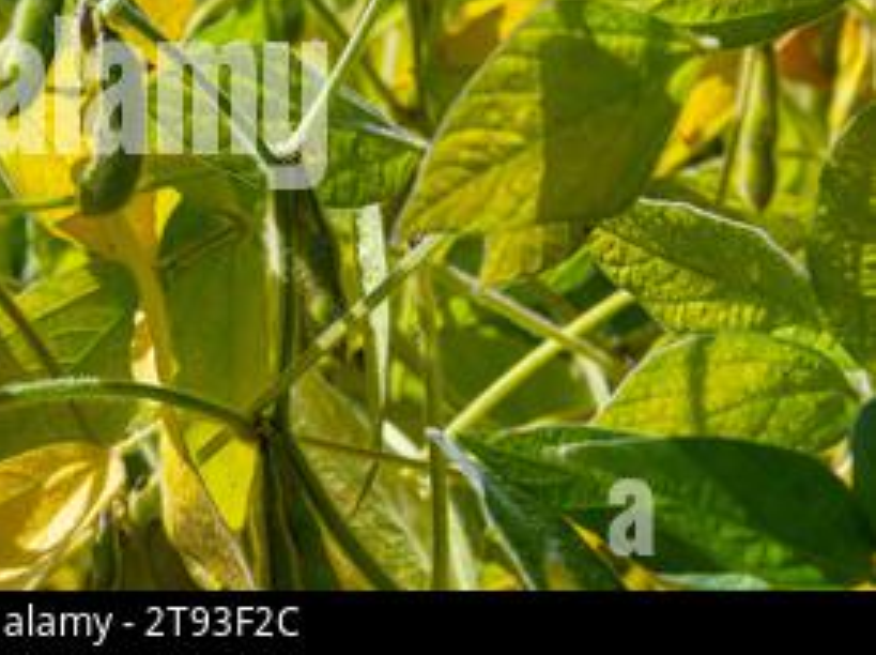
Estimate the distance from the camera to the green soybean pod at (758, 133). Give it in centimetres.
94.1 cm.
Estimate the distance from the camera to the thin branch at (30, 399). Give it in centimetres.
78.5 cm.
Depth reading at the spot at pixel (40, 155), in centimetres?
84.8 cm.
Where along the depth axis is the spot at pixel (787, 325), counting from the camera, in centimetres?
81.3 cm.
Depth estimate for the spot at pixel (781, 351), please. Give it in centimetres.
79.8 cm.
What depth would a depth sensor at the camera report for the spot at pixel (713, 345), in centimetres?
79.6 cm.
